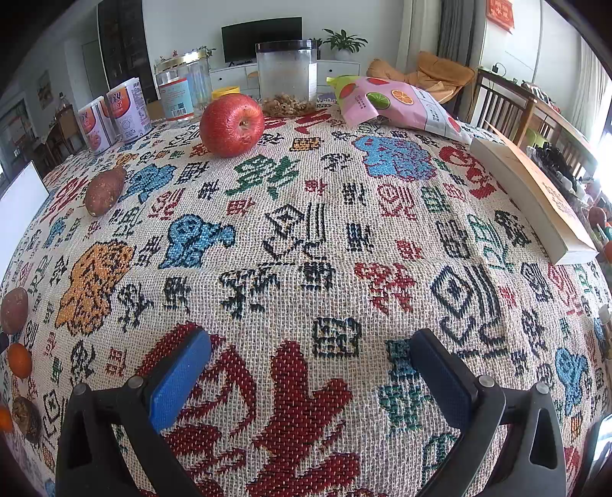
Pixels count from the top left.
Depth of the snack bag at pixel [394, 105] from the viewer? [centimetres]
Maybe 23.2 cm.
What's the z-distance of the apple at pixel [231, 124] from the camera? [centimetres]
17.8 cm from the camera.
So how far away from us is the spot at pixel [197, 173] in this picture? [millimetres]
Close to 204 mm.
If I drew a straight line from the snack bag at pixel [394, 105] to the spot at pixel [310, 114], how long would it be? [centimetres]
It comes to 12.1 cm.
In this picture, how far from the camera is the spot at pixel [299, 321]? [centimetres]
11.6 cm or so.
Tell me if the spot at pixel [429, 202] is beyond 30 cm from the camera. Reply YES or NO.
NO
